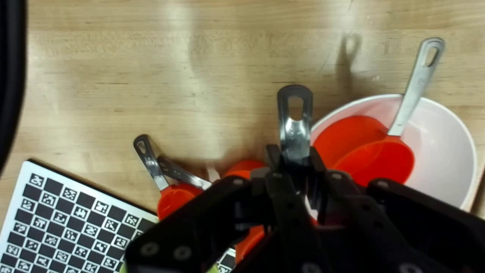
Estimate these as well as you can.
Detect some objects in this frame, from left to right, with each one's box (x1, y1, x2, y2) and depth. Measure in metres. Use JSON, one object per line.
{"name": "black and white checkerboard", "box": [0, 161, 235, 273], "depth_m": 0.350}
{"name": "white bowl", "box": [311, 94, 478, 209], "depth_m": 0.264}

